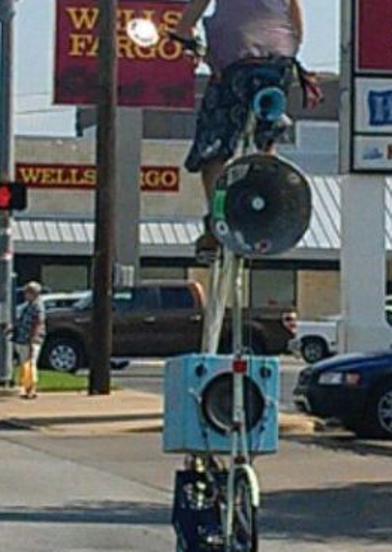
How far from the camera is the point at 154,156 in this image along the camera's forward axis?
2394 inches

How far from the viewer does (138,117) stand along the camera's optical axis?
53066 millimetres

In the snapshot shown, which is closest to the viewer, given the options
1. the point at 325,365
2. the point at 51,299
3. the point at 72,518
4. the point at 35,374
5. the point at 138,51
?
the point at 72,518

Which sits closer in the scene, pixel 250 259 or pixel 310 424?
pixel 250 259

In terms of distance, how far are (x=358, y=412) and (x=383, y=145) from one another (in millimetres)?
5047

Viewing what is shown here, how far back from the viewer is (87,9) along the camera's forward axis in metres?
55.6

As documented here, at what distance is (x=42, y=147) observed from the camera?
196 ft

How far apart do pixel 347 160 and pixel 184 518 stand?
54.4 ft

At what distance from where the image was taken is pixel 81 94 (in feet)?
182

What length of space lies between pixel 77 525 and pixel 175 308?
87.2 feet

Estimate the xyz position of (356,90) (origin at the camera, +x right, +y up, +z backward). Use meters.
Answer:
(2.08, 2.40, -26.74)

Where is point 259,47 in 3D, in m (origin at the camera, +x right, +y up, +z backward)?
(0.32, 1.16, -10.45)

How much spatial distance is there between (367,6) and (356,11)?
5.8 inches

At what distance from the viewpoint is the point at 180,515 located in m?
10.6

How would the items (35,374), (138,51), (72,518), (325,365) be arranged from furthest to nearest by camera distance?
1. (138,51)
2. (35,374)
3. (325,365)
4. (72,518)

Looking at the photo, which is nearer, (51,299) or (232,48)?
(232,48)

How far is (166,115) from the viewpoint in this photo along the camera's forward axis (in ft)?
245

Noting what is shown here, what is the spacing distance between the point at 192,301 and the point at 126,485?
23329 mm

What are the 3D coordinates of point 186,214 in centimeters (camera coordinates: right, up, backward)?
(-29, 181, -6105)

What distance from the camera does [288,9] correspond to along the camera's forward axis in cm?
1053

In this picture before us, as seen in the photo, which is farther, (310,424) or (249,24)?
(310,424)

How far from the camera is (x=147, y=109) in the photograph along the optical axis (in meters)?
59.4

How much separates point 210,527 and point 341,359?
43.3 feet
